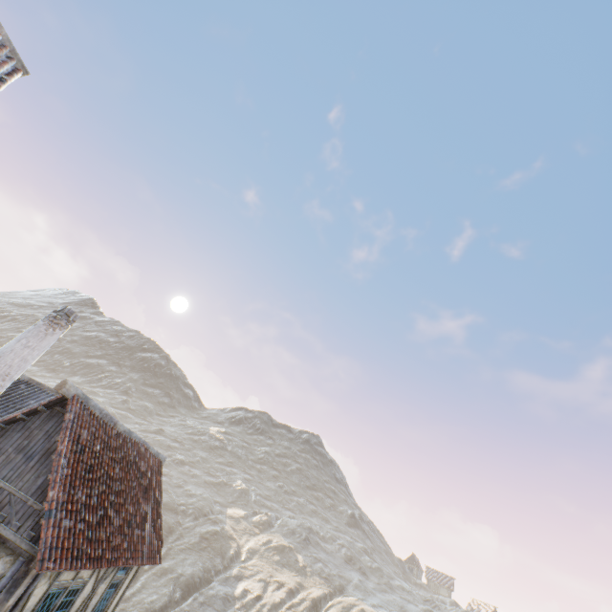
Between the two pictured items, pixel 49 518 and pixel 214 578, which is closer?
pixel 49 518

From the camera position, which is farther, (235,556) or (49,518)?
(235,556)

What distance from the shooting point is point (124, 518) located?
977 cm

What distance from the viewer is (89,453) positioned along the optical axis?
337 inches

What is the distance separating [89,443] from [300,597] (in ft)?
134

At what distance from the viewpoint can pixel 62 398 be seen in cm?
830

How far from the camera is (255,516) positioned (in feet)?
175

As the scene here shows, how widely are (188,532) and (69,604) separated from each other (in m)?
39.4

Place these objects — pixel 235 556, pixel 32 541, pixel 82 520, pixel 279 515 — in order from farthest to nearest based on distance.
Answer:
pixel 279 515, pixel 235 556, pixel 82 520, pixel 32 541

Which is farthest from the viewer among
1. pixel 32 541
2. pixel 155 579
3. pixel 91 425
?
pixel 155 579

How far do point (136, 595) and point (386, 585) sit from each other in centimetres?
4525

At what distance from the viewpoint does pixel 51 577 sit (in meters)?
6.97

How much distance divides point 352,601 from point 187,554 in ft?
68.9

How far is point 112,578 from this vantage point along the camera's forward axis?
9570 mm

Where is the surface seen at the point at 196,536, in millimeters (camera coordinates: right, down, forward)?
(-14011, 29551, 39156)

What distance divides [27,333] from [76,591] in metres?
7.27

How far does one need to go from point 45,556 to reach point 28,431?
3.17 metres

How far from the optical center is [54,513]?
22.3ft

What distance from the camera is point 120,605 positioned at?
85.4 feet

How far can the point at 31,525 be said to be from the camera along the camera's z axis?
6.71 m

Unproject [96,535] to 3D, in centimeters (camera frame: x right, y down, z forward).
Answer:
(-553, 603, 805)

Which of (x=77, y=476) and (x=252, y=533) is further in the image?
(x=252, y=533)

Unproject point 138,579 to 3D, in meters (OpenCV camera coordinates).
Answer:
(-16.12, 26.31, 29.39)
